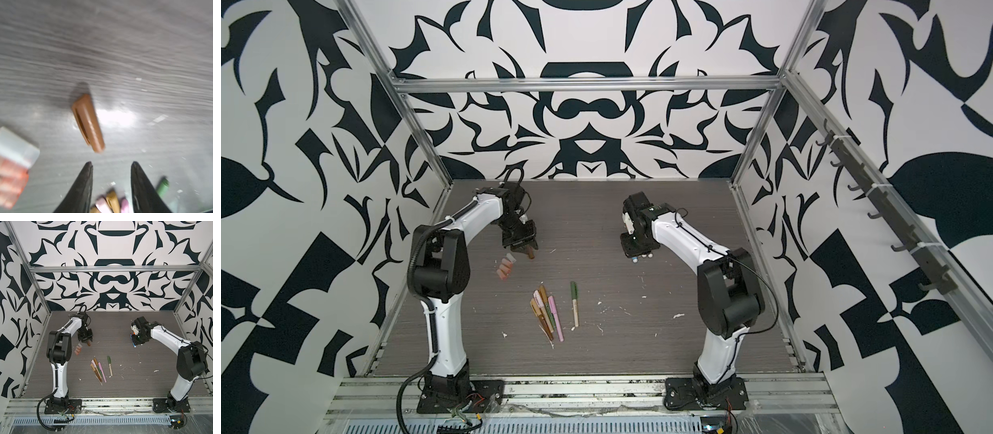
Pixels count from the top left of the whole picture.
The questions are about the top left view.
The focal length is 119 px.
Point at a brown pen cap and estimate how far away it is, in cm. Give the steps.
Position in the image: (88, 122)
Endpoints: (78, 127), (98, 121)
Size in the image = sqrt((98 - 78)**2 + (127 - 121)**2) = 21 px
Actual size ~ 1.9 cm
Distance = focal length * actual size / size in the image = 119 * 1.9 / 21 = 10.8 cm
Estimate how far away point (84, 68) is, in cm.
8.9
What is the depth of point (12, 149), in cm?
9.4
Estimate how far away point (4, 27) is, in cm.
6.7
